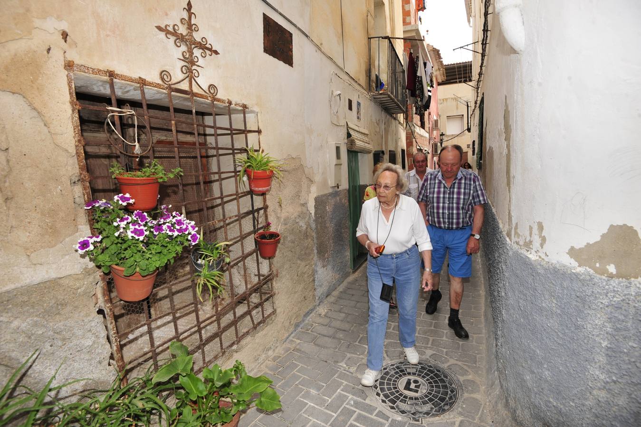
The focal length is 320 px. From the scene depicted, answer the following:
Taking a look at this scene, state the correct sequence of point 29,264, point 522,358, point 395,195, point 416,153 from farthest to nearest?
point 416,153 > point 395,195 > point 522,358 > point 29,264

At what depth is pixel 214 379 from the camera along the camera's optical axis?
234cm

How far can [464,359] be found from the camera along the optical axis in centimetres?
337

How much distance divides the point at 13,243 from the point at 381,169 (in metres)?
2.60

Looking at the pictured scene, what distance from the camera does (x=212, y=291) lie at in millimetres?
2957

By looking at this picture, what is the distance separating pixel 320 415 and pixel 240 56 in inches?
133

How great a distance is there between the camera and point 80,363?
1.83 m

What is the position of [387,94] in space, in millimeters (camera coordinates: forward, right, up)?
(7789, 1626, 2879)

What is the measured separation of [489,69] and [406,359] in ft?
15.2

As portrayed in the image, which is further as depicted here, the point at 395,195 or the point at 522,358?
the point at 395,195

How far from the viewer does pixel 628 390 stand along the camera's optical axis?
1.51m

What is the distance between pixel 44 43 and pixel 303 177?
3.01 m

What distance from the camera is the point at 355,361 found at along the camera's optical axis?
348cm

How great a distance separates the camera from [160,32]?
92.2 inches

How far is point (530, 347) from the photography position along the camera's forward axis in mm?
1976

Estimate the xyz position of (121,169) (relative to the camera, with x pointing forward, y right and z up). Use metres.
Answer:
(2.05, -1.26, 0.28)

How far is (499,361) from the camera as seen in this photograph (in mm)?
2598

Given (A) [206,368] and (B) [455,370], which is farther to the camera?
(B) [455,370]

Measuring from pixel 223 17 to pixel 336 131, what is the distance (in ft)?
9.60

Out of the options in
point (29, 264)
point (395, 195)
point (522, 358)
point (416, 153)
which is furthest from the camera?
point (416, 153)

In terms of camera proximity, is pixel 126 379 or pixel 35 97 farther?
pixel 126 379

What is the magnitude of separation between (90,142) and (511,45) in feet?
8.93

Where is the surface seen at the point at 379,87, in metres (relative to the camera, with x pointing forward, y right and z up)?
(8.02, 1.47, 3.14)
